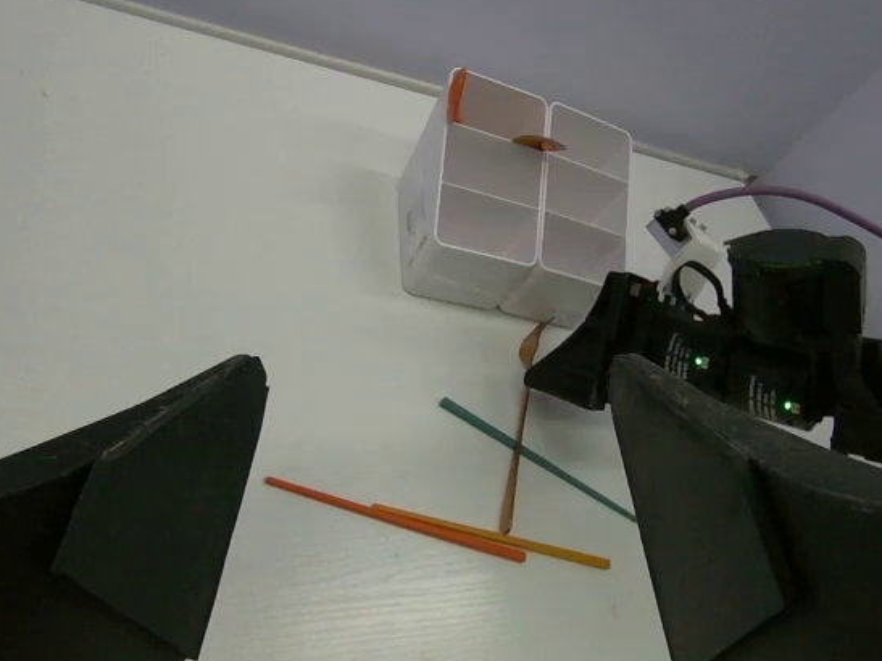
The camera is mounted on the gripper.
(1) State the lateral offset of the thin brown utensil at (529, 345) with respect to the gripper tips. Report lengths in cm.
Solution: right by 6.8 centimetres
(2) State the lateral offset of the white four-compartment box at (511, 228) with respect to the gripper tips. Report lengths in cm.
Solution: right by 5.0 centimetres
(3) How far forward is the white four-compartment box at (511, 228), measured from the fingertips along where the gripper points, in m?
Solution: 0.299 metres
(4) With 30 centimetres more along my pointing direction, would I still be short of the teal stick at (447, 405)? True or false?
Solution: false
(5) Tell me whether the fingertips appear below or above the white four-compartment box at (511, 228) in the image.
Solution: below
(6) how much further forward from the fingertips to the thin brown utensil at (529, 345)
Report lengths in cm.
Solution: 24.0 centimetres
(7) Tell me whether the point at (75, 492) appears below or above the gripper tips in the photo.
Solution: below
